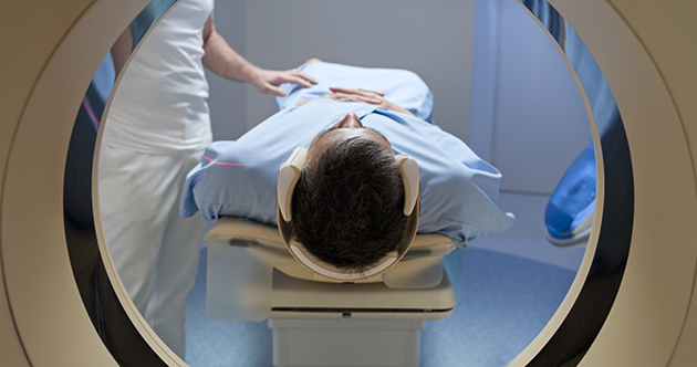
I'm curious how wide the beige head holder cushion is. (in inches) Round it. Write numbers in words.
Eight inches
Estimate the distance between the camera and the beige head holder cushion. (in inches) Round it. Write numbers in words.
Forty-three inches
